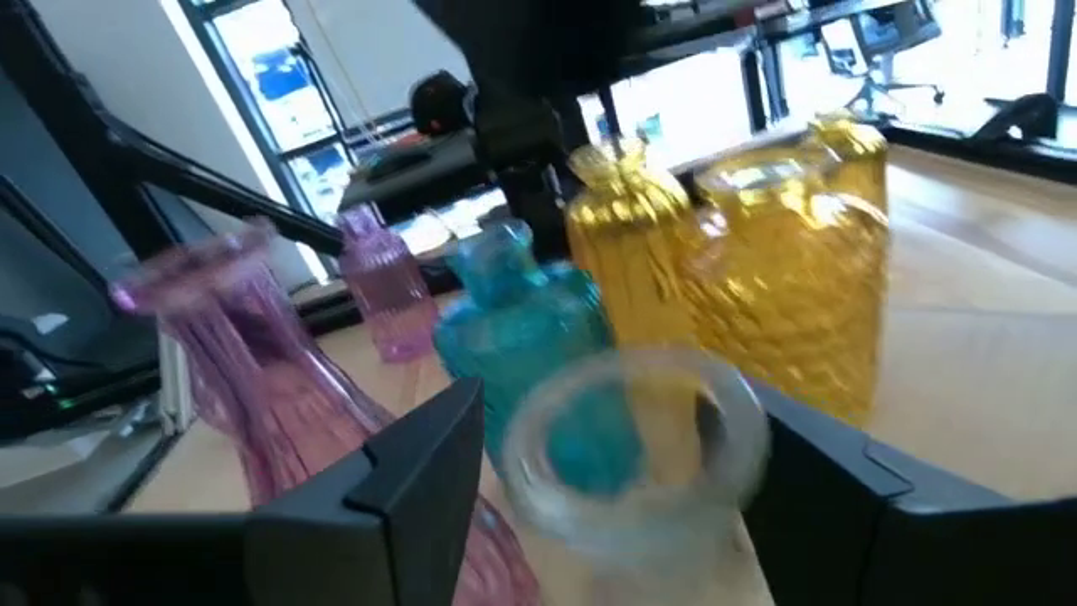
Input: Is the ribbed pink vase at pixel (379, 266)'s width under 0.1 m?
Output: yes
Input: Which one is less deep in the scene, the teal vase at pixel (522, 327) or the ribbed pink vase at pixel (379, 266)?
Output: the teal vase
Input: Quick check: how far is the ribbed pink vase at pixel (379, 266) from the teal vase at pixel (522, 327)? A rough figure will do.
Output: 0.30 m
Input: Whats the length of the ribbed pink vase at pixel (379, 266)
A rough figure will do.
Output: 0.14 m
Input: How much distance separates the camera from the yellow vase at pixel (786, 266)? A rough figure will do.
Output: 0.17 m
